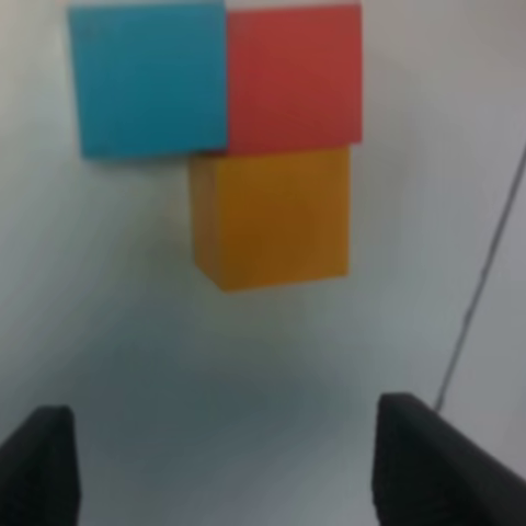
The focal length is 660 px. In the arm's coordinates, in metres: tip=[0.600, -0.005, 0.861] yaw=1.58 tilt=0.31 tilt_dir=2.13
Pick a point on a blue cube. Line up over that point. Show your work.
Blue cube: pixel (149, 77)
Going straight down, the gripper lands at: (119, 285)
Error right in the picture: about 0.003 m
Error up in the picture: about 0.066 m
Picture right, in the arm's axes = (cos(yaw), sin(yaw)) = (cos(1.58), sin(1.58)) = (-0.009, 1.000)
Picture up, in the arm's axes = (-sin(yaw), cos(yaw)) = (-1.000, -0.009)
Move = error right * picture right + error up * picture up = 0.003 * (-0.009, 1.000) + 0.066 * (-1.000, -0.009) = (-0.066, 0.002) m
New position = tip + move = (0.600, -0.005) + (-0.066, 0.002) = (0.534, -0.003) m
Length of the move = sqrt((-0.066)^2 + 0.002^2) = 0.066 m
Lined up before moving (within 0.02 m)? 0.066 >= 0.02, so no
